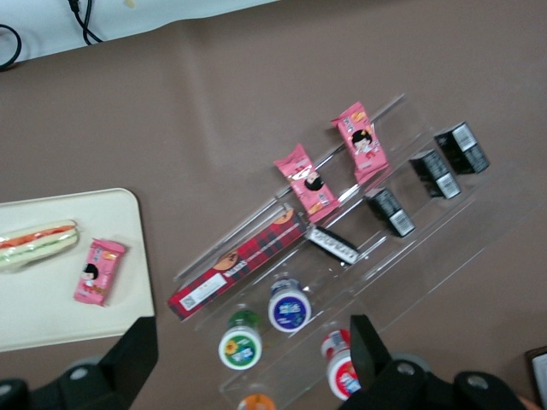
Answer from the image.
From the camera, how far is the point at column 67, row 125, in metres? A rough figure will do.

0.59 m

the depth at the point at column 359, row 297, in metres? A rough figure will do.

0.61 m

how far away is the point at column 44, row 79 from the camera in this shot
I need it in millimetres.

590 mm

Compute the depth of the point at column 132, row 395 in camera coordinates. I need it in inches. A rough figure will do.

5 in

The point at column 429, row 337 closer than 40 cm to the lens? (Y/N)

N

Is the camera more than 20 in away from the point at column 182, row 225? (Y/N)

Y

